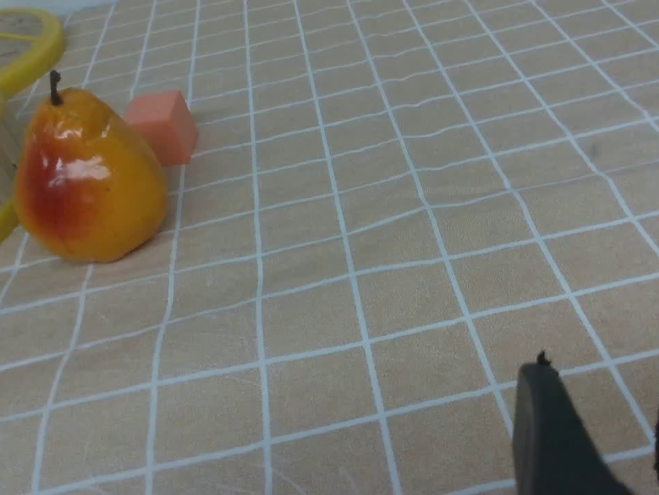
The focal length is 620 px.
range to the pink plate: Pink plate not found.
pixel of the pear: (89, 181)
